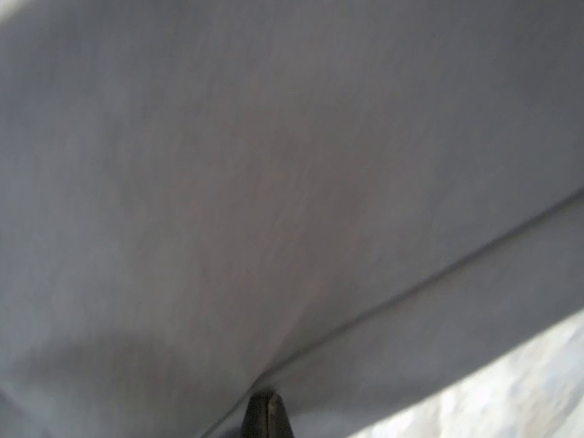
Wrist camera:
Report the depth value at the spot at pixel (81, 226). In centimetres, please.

~8.3 centimetres

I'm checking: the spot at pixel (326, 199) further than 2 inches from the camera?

Yes

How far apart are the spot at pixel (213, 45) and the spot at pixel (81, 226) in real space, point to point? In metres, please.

~0.065 metres

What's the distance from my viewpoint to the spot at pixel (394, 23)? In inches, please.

~3.4 inches

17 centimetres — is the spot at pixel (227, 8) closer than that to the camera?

Yes

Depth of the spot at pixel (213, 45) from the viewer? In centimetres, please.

~8.3 centimetres

